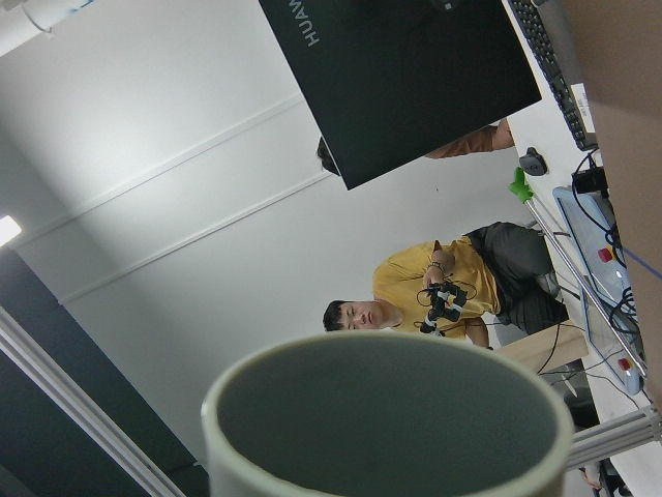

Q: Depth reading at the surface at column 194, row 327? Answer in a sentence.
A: I'd estimate 9.9 ft.
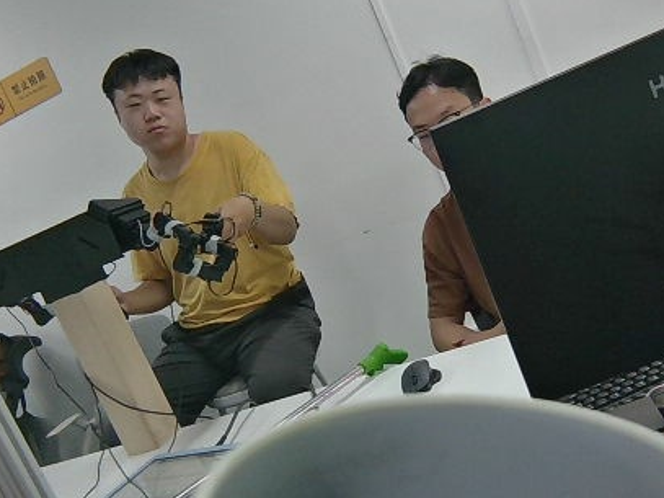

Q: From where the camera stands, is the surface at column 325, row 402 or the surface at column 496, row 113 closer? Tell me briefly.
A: Going with the surface at column 496, row 113.
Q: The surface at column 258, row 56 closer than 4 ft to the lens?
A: Nope.
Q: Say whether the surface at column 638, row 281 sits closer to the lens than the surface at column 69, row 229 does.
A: Yep.
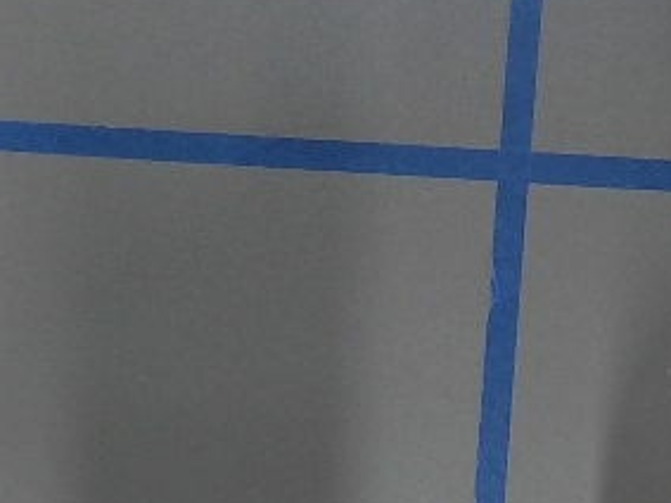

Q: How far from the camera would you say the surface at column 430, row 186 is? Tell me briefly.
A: 1.2 ft.
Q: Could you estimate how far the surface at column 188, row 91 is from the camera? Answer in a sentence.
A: It's 1.2 ft away.
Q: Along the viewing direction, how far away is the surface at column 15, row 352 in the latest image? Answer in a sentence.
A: I'd estimate 1.2 ft.
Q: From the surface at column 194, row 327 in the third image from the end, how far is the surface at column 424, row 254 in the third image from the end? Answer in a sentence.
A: The distance is about 5.3 ft.
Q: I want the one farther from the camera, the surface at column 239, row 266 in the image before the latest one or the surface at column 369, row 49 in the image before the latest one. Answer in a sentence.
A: The surface at column 369, row 49 in the image before the latest one is deeper.
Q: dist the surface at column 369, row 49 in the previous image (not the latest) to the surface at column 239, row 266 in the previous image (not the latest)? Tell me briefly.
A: About 3.3 ft, straight-line.
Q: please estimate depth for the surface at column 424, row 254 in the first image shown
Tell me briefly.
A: 7.0 ft from the camera.
